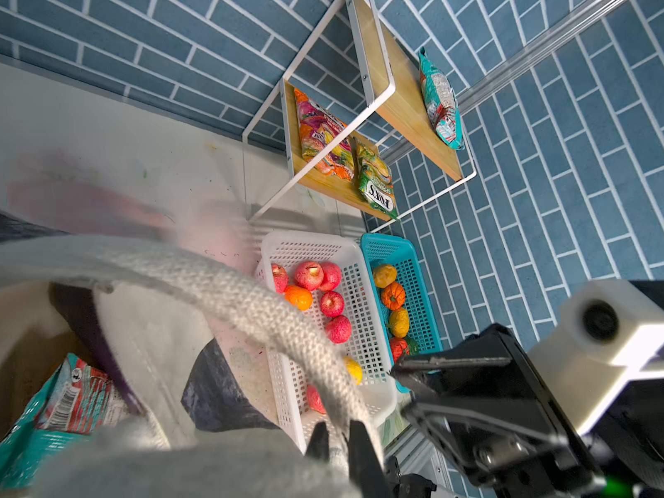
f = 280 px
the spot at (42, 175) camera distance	38cm
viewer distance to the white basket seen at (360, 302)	61cm
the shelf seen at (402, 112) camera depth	42cm
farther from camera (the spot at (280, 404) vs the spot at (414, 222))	the spot at (414, 222)
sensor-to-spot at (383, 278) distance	77cm
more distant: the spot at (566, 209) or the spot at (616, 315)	the spot at (566, 209)
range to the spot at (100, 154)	44cm
